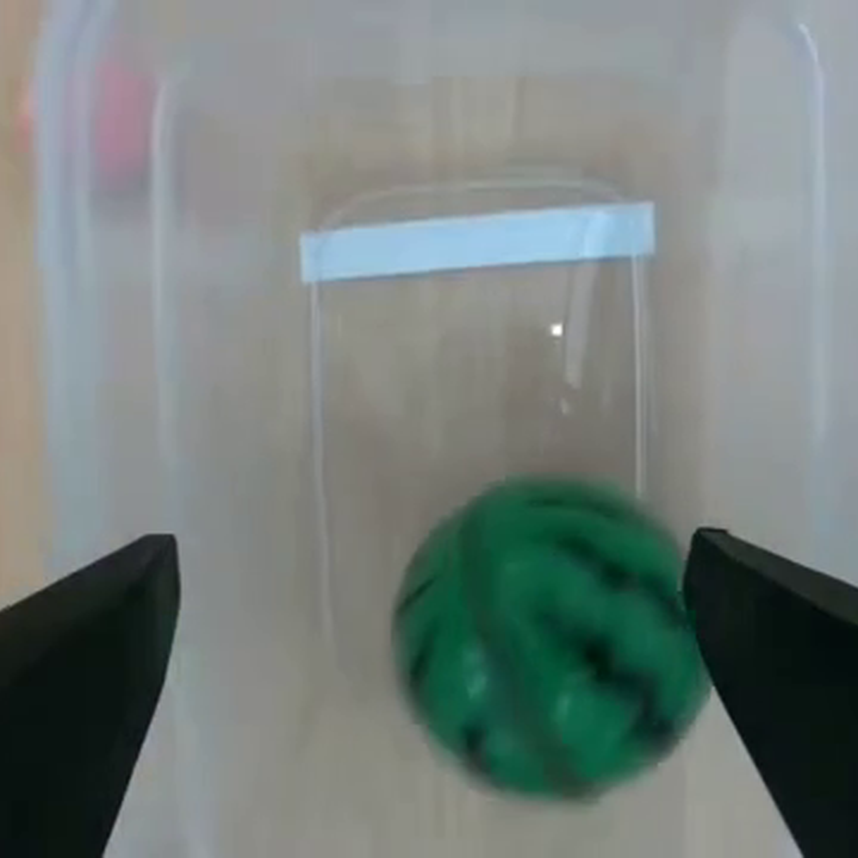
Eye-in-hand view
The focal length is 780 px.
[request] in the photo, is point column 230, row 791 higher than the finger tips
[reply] no
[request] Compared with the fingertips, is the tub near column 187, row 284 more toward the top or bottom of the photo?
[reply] top
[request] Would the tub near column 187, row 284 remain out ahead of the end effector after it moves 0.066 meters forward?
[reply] yes
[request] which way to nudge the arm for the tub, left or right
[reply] left
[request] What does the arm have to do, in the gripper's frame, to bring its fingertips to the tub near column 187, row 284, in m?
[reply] left by 0.053, up by 0.022, forward by 0.100
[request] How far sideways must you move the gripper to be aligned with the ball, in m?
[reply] right by 0.024
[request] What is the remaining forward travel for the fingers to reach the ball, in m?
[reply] 0.021
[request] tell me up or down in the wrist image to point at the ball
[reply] down
